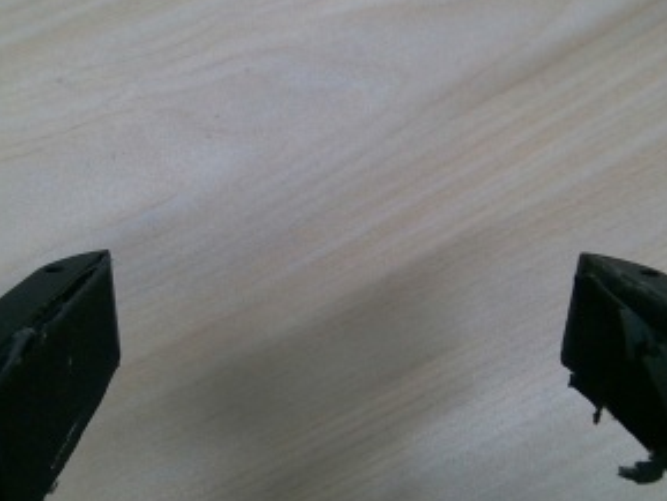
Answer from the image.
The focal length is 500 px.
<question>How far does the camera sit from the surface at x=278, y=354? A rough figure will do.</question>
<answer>13 cm.</answer>
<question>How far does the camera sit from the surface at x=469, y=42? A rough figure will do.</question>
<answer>15 cm.</answer>
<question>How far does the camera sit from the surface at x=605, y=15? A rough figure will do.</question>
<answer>15 cm.</answer>
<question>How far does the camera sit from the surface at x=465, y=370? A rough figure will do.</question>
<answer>13 cm.</answer>
